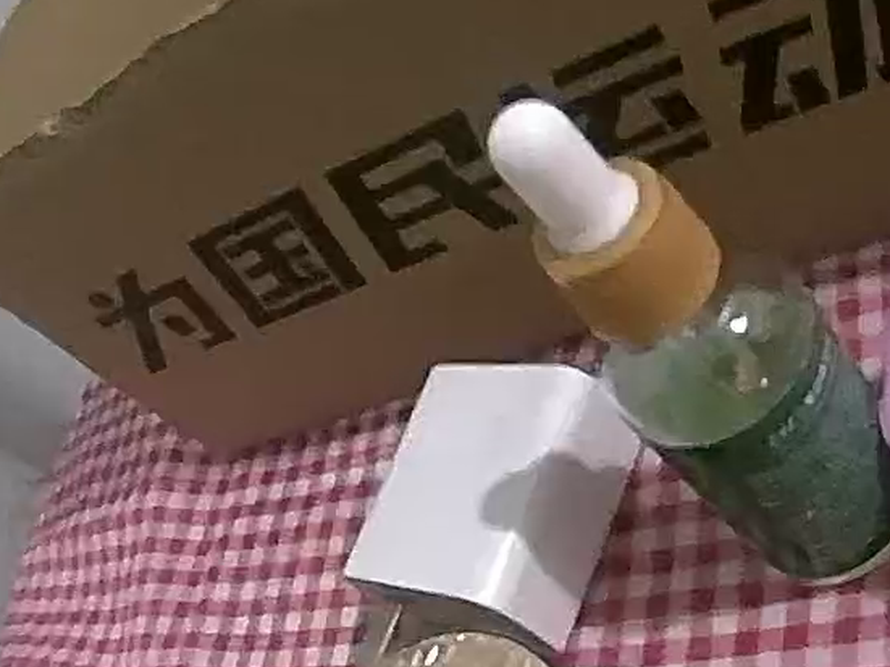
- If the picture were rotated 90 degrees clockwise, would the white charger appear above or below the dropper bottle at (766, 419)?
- Above.
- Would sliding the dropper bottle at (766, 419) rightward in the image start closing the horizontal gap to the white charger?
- No.
